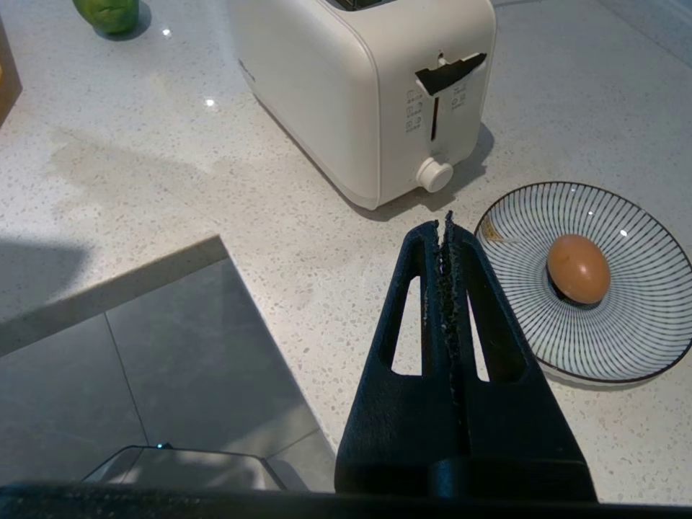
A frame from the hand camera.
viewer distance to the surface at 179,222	0.418m.
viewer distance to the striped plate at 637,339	0.340m.
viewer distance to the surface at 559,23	0.588m.
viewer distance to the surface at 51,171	0.449m.
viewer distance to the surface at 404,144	0.342m.
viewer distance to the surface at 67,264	0.397m.
